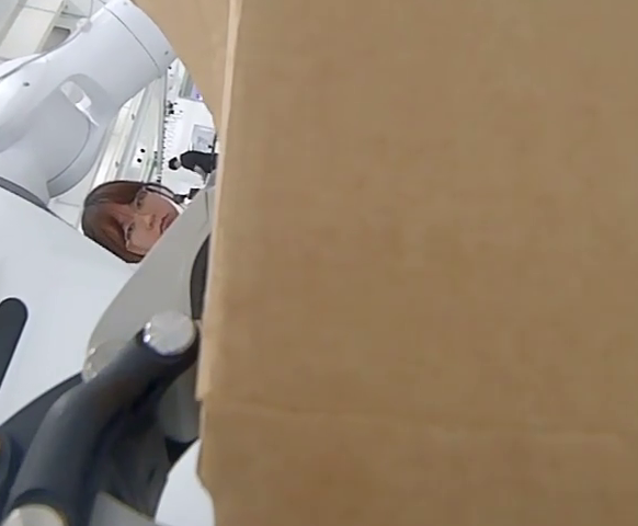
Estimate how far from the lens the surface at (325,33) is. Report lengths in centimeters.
7.6
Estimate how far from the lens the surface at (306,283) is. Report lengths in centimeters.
6.2
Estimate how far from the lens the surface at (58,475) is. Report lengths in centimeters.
6.2
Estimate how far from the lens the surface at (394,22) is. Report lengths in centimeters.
7.8
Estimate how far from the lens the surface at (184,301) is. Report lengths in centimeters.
9.0
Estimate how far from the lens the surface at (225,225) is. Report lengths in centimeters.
6.3
